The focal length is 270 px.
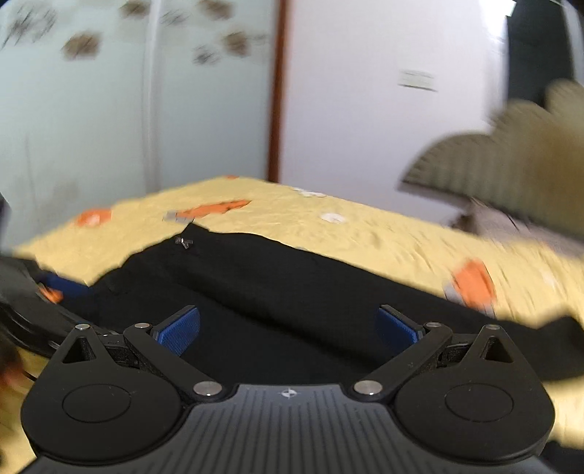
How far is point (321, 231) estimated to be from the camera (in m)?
0.567

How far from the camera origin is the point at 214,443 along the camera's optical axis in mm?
39

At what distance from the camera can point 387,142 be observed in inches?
47.82

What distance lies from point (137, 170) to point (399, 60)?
130.9 centimetres

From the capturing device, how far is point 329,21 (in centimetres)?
114.6

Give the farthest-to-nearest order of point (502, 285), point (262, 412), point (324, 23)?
point (324, 23) → point (502, 285) → point (262, 412)

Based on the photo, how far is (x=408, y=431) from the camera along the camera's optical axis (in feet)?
0.136

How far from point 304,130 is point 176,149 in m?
0.749

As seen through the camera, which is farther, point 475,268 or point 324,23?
point 324,23

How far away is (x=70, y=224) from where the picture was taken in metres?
0.443

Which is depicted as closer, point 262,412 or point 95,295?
point 262,412

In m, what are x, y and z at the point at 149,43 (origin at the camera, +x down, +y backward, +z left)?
(-0.731, -0.655, 0.523)

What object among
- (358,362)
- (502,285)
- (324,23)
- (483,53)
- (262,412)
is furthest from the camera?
(324,23)

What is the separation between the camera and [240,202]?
750mm

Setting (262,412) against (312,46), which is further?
(312,46)

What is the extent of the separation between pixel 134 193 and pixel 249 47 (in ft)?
2.987

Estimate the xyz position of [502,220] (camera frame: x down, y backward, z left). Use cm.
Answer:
(-11.7, -90.5, -86.7)

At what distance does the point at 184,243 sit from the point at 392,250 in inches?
14.60

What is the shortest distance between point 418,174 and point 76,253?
4.218 ft

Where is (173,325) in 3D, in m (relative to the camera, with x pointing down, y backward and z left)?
(0.031, -0.097, 0.048)

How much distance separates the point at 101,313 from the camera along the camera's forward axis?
0.768 ft

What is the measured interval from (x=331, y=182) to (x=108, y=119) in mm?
1109

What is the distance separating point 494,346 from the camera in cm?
7.2
